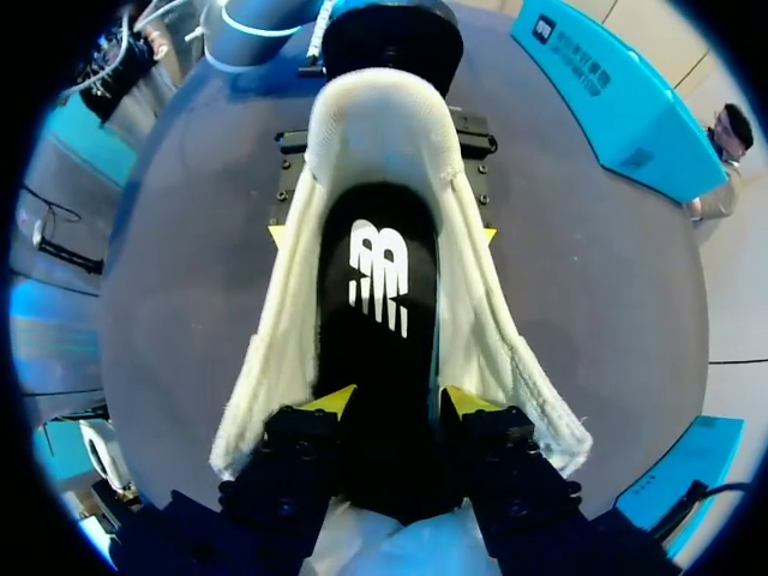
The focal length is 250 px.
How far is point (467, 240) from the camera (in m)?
0.09
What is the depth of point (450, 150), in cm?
7.3
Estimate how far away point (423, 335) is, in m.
0.11
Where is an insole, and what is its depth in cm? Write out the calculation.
Location: (377, 281)
Edges: (319, 359), (432, 350)
Size in the image = √((432 - 319)² + (359 - 350)²) = 113 px
Actual size ≈ 5.2 cm
Distance = focal length × actual size / size in the image = 250 × 5.2 / 113 = 11.5 cm
